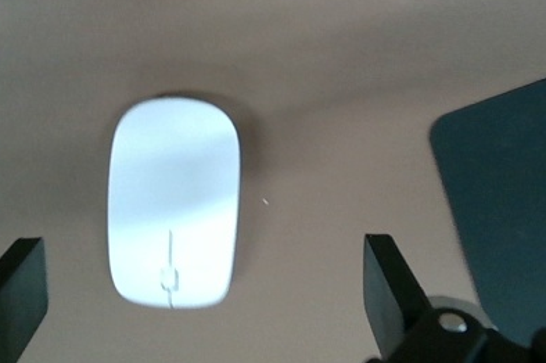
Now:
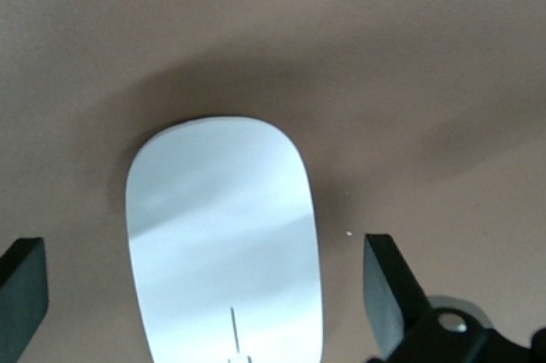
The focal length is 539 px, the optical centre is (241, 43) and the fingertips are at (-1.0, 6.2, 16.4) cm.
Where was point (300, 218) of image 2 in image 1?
[229, 179]
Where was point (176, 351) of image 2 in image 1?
[127, 253]
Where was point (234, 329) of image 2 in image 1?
[170, 246]
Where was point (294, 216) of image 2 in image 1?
[225, 176]
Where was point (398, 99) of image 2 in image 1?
[314, 110]
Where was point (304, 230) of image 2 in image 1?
[230, 187]
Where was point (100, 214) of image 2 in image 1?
[92, 150]
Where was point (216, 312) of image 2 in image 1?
[159, 230]
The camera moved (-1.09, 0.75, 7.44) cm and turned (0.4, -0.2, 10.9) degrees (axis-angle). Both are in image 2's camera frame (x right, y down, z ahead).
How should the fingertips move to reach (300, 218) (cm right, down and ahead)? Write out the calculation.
Match in image 1: (229, 179)
Lens distortion: small
With the camera's turn undone = (229, 179) rotated by (-0.4, 0.2, -10.9) degrees = (257, 183)
Parallax in x = 257 - 300 = -43 px
Pixels from centre = 257 - 241 = 16 px
Depth = (focal length * move right - pixels from centre * move ahead) / parallax = (539 * (-1.09) - 16 * 7.44) / (-43) = (-587.51 - 119.04) / (-43) = -706.55 / (-43) = 16.4 cm
Right of the camera = (x - centre x) * depth / focal length = (300 - 241) * 16.4 / 539 = 1.8 cm
Down from the camera = (y - centre y) * depth / focal length = (218 - 43) * 16.4 / 539 = 5.3 cm
Offset = (right, down, depth) - fingertips = (1.8, 5.3, 16.4) - (-1.0, 6.2, 16.4) = (2.8, -0.9, 0.0) cm
Would the fingertips close on that exact spot? maybe
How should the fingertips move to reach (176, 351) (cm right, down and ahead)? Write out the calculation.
Match in image 1: (127, 253)
Lens distortion: small
With the camera's turn undone = (127, 253) rotated by (-0.4, 0.2, -10.9) degrees = (171, 275)
Parallax in y = 275 - 351 = -76 px
Pixels from centre = 275 - 43 = 232 px
Depth = (focal length * move down - pixels from centre * move ahead) / parallax = (539 * 0.75 - 232 * 7.44) / (-76) = (404.25 - 1726.08) / (-76) = -1321.83 / (-76) = 17.4 cm
Right of the camera = (x - centre x) * depth / focal length = (176 - 241) * 17.4 / 539 = -2.1 cm
Down from the camera = (y - centre y) * depth / focal length = (351 - 43) * 17.4 / 539 = 9.9 cm
Offset = (right, down, depth) - fingertips = (-2.1, 9.9, 17.4) - (-1.0, 6.2, 16.4) = (-1.1, 3.7, 1.0) cm
Would the fingertips close on that exact spot? no
